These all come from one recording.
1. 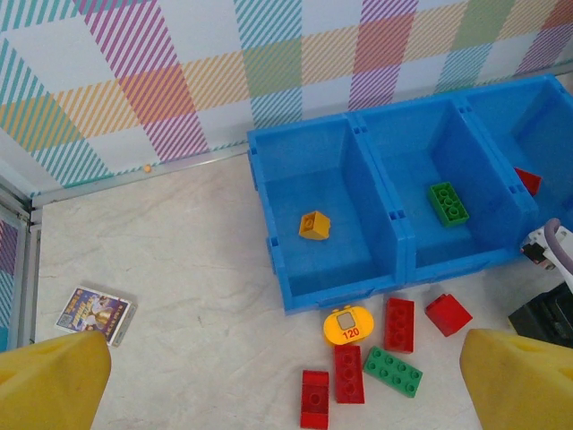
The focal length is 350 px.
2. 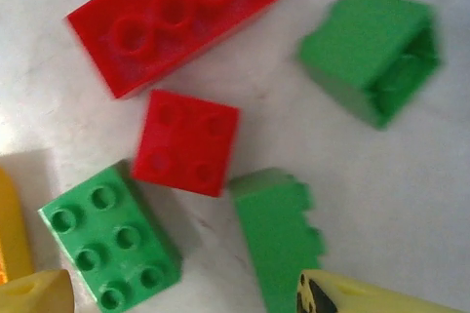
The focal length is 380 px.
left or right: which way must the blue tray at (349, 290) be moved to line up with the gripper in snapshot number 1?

left

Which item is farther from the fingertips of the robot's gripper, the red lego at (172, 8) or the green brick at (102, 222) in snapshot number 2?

red lego

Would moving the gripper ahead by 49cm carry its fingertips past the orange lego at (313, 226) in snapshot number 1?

Yes

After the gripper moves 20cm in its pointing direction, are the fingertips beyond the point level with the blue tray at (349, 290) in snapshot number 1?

No

